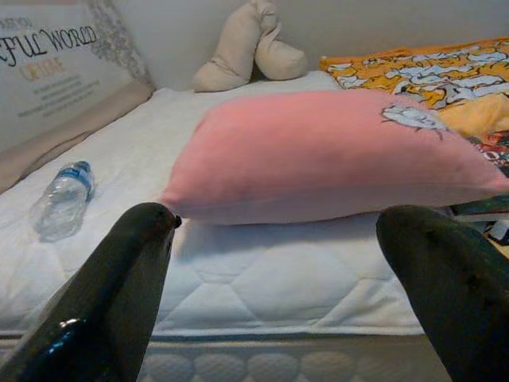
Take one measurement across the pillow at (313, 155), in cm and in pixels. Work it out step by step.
Actual span ≈ 31.6 cm
Edge pixels: (173, 165), (472, 145)
Apparent span = √((472 - 173)² + (165 - 145)²) = 300 px
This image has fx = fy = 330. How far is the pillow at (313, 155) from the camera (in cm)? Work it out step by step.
Distance = focal length × actual span / apparent span = 330 × 31.6 / 300 = 34.8 cm
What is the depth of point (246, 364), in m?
0.347
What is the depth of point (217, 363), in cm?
35.0
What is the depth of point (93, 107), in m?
1.072
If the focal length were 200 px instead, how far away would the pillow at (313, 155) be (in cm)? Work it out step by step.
Distance = focal length × actual span / apparent span = 200 × 31.6 / 300 = 21.1 cm
